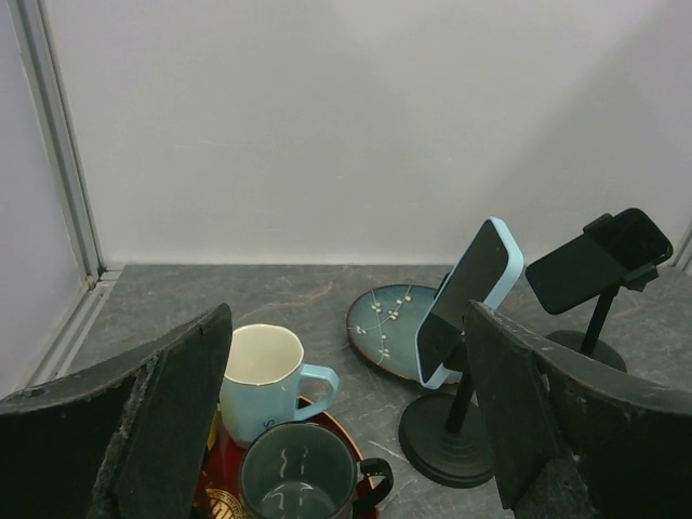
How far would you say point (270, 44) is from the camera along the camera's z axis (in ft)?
1.99

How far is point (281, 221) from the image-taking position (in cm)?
74.6

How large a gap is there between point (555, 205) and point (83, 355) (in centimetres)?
82.0

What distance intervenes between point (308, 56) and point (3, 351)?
21.66 inches

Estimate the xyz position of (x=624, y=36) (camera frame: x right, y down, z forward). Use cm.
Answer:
(44.0, -36.4, 67.7)

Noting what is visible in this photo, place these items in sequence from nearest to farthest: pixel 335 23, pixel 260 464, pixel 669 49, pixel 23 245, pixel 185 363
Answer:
pixel 185 363 → pixel 260 464 → pixel 23 245 → pixel 335 23 → pixel 669 49

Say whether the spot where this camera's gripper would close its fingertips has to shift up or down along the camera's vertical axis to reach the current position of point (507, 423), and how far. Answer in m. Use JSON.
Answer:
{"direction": "down", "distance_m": 0.022}

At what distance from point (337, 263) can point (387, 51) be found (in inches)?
14.25

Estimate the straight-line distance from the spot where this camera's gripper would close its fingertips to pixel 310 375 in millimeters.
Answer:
262

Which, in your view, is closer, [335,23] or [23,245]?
[23,245]

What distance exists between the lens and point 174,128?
0.64m

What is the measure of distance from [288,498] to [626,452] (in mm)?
380

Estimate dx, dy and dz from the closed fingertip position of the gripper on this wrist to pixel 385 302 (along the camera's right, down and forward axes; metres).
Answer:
(0.053, 0.044, 0.507)

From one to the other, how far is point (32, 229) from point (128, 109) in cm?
21.4

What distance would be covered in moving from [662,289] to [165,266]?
36.13 inches

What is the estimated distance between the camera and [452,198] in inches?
30.62

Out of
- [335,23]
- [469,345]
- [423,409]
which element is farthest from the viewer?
[335,23]

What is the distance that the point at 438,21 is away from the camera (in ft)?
2.05

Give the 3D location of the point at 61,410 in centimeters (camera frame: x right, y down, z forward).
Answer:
(-4.5, 2.3, 6.5)

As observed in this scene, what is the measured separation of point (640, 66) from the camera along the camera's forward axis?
0.71 meters

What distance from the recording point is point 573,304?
1.646 feet

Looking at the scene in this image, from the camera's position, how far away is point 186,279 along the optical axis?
2.246 ft

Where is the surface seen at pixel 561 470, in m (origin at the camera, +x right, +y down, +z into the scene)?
(0.040, 0.040, 0.080)

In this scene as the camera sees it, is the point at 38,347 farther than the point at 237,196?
No

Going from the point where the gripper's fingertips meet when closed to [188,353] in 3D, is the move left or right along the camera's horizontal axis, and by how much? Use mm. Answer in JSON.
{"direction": "left", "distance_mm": 41}

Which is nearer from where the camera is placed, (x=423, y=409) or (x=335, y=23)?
(x=423, y=409)

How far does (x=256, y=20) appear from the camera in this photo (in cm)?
58.7
